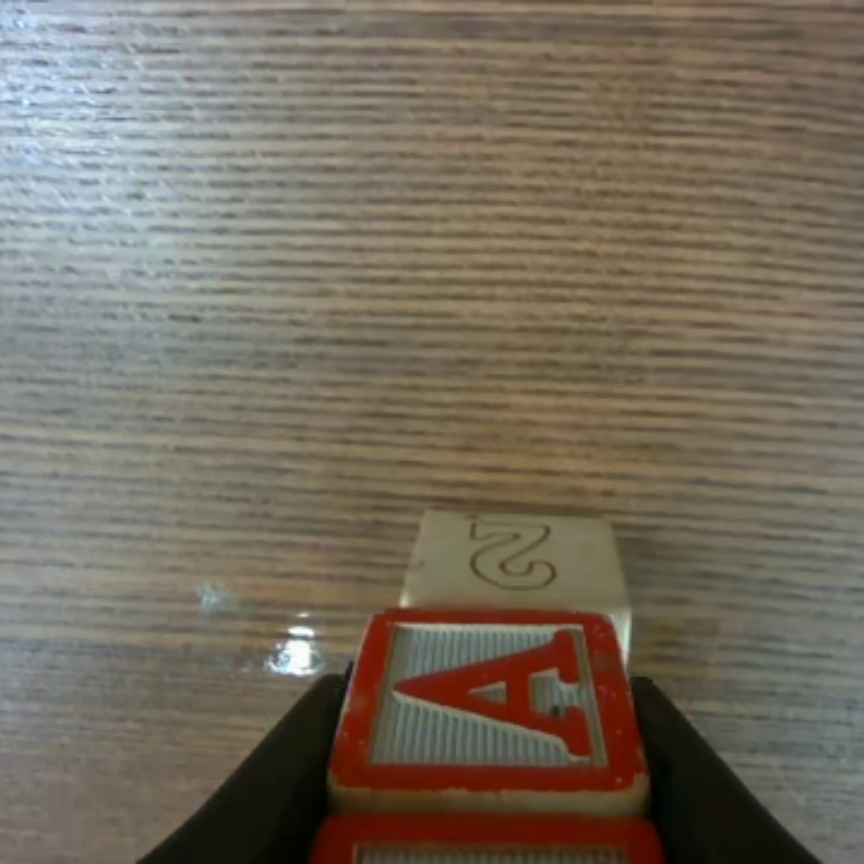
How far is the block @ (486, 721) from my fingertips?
2 cm
